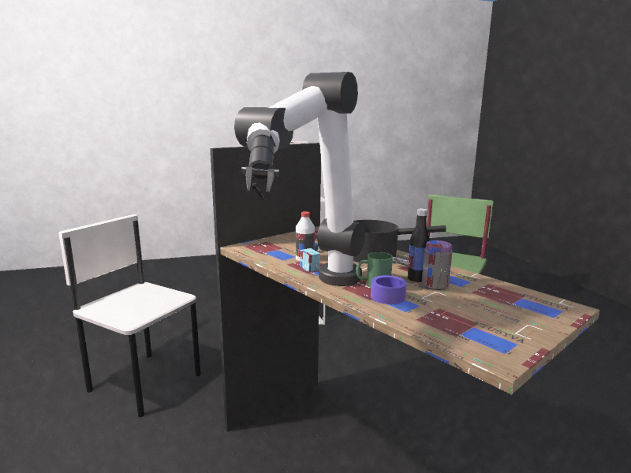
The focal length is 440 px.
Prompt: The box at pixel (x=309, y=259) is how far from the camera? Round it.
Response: 1.5 metres

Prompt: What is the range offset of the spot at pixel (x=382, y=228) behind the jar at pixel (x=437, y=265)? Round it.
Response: 0.4 metres

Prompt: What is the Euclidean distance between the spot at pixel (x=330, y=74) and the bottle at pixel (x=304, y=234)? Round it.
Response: 0.6 metres

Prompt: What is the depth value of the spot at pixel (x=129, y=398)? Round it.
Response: 2.2 metres

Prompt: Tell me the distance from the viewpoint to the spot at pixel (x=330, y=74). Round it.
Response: 1.1 metres

